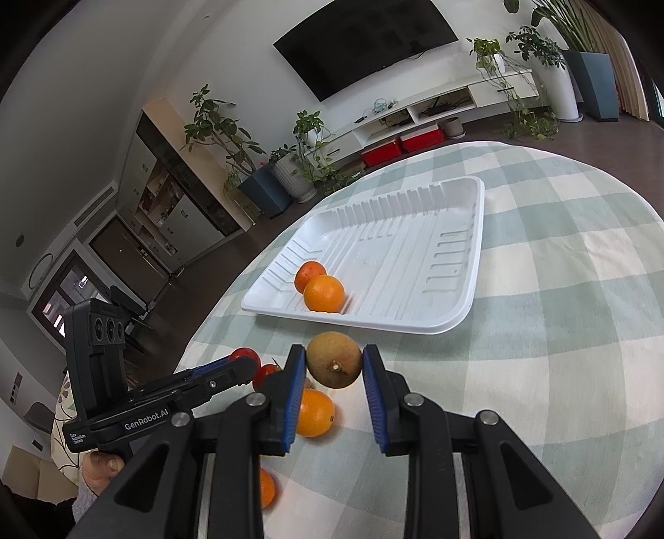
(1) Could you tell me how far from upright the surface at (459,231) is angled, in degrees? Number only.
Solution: 88
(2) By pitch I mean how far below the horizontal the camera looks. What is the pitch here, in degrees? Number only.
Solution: 29
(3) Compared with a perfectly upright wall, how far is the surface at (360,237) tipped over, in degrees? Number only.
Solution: 90
